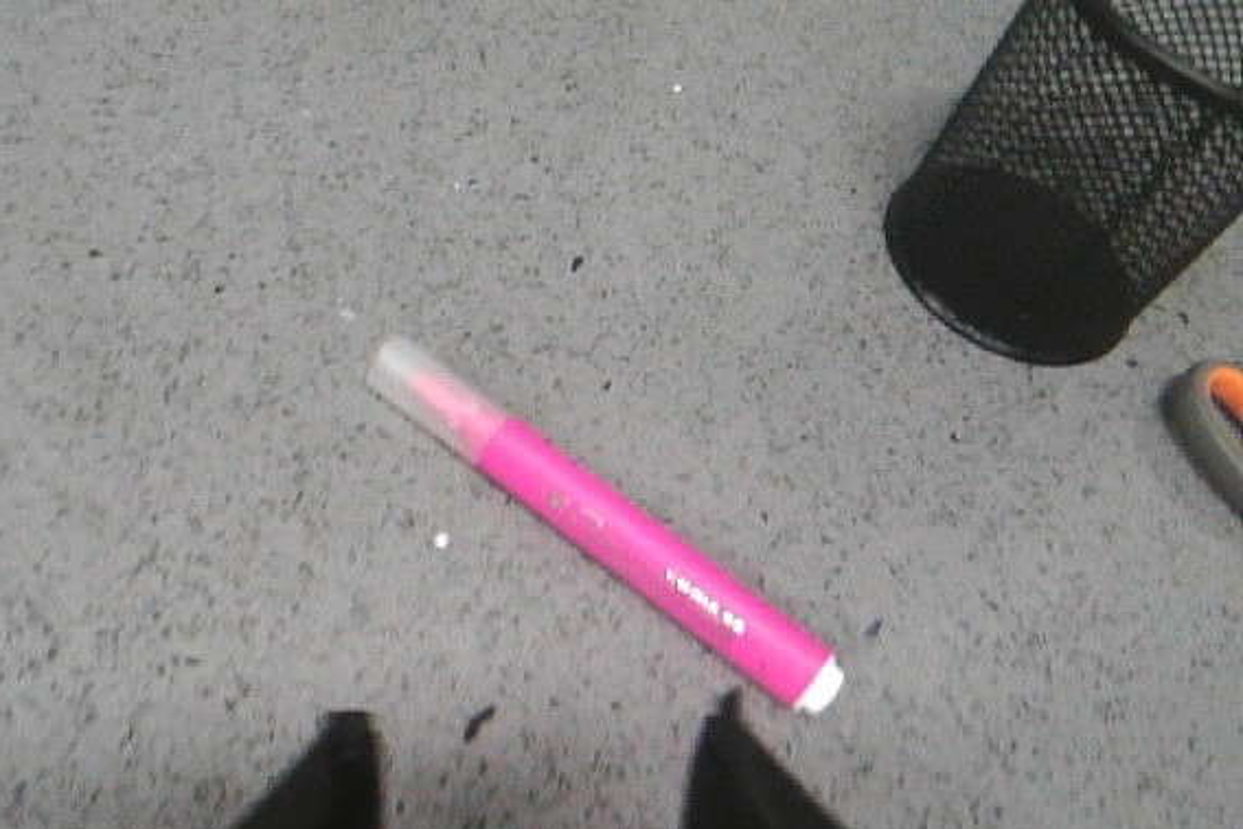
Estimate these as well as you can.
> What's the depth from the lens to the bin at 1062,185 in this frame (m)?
0.286 metres.
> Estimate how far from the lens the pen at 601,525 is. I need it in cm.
Around 24.9 centimetres.
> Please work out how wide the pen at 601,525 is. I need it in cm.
It's about 1.6 centimetres across.
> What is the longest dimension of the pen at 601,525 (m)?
Around 0.134 metres, longest side.
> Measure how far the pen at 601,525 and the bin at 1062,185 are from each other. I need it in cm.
Best guess: 15.5 centimetres.
